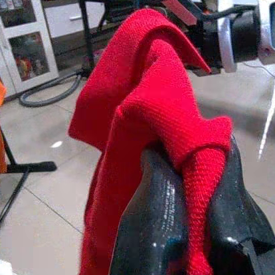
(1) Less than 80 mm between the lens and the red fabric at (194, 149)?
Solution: yes
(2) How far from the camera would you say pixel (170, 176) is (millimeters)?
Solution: roughly 67 mm
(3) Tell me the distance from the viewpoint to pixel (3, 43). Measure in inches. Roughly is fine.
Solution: roughly 63 in
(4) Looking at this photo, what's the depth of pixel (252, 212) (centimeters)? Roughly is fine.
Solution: roughly 6 cm
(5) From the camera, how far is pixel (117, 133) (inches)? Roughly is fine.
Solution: roughly 4 in
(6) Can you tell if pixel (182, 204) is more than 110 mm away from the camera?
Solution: no
